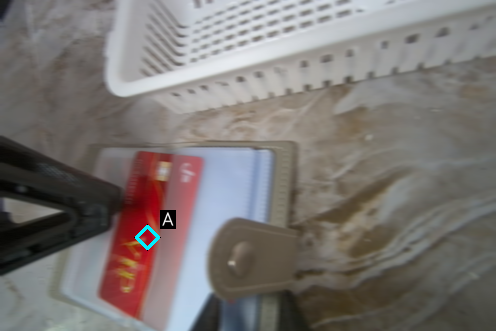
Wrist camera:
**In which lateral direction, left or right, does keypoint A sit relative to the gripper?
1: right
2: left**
2

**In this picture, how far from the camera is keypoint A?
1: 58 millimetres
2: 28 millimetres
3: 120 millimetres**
3

